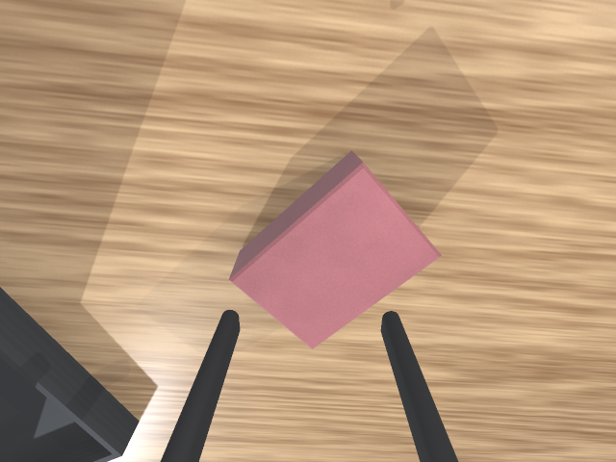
Q: Compute the depth of the surface at column 457, row 217 in camera coordinates. Answer in m.
A: 0.16
Q: Compute the depth of the block located at column 332, row 253 in camera coordinates. Answer in m.
A: 0.13
Q: Compute the depth of the surface at column 142, row 8 in camera coordinates. Answer in m.
A: 0.12
Q: Compute the depth of the surface at column 9, row 29 in camera coordinates. Answer in m.
A: 0.12
Q: Compute the depth of the surface at column 613, row 22 in camera coordinates. Answer in m.
A: 0.13
